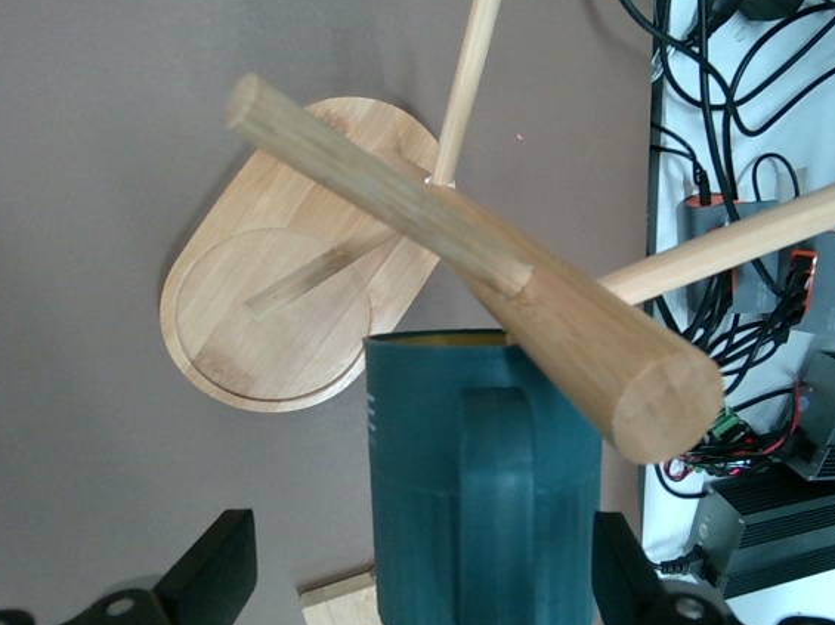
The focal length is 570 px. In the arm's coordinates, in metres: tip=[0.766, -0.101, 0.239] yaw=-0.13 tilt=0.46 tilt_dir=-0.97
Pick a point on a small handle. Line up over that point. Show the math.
Small handle: pixel (495, 525)
Where the gripper would land: (423, 545)
Offset right in the image ≈ 0.013 m
Offset up in the image ≈ 0.022 m
Image right, in the arm's axes = (cos(yaw), sin(yaw)) = (cos(-0.13), sin(-0.13)) = (0.992, -0.130)
Image up, in the arm's axes = (-sin(yaw), cos(yaw)) = (0.130, 0.992)
Move = offset right · image right + offset up · image up = 0.013 · (0.992, -0.130) + 0.022 · (0.130, 0.992) = (0.016, 0.020) m
Target = tip + move = (0.766, -0.101) + (0.016, 0.020) = (0.782, -0.081) m
Distance to move = √(0.016² + 0.020²) = 0.026 m
Lined up before moving (within 0.02 m)? 0.026 ≥ 0.02, so no
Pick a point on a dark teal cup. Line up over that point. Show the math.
Dark teal cup: pixel (486, 458)
Where the gripper would land: (423, 545)
Offset right in the image ≈ 0.013 m
Offset up in the image ≈ 0.038 m
Image right, in the arm's axes = (cos(yaw), sin(yaw)) = (cos(-0.13), sin(-0.13)) = (0.992, -0.130)
Image up, in the arm's axes = (-sin(yaw), cos(yaw)) = (0.130, 0.992)
Move = offset right · image right + offset up · image up = 0.013 · (0.992, -0.130) + 0.038 · (0.130, 0.992) = (0.018, 0.036) m
Target = tip + move = (0.766, -0.101) + (0.018, 0.036) = (0.784, -0.065) m
Distance to move = √(0.018² + 0.036²) = 0.040 m
Lined up before moving (within 0.02 m)? 0.040 ≥ 0.02, so no
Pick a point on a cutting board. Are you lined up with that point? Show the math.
Cutting board: pixel (272, 219)
Where the gripper would land: (423, 545)
Offset right in the image ≈ -0.027 m
Offset up in the image ≈ 0.045 m
Image right, in the arm's axes = (cos(yaw), sin(yaw)) = (cos(-0.13), sin(-0.13)) = (0.992, -0.130)
Image up, in the arm's axes = (-sin(yaw), cos(yaw)) = (0.130, 0.992)
Move = offset right · image right + offset up · image up = -0.027 · (0.992, -0.130) + 0.045 · (0.130, 0.992) = (-0.021, 0.048) m
Target = tip + move = (0.766, -0.101) + (-0.021, 0.048) = (0.745, -0.053) m
Distance to move = √((-0.021)² + 0.048²) = 0.052 m
Lined up (within 0.02 m)? 0.052 ≥ 0.02, so no
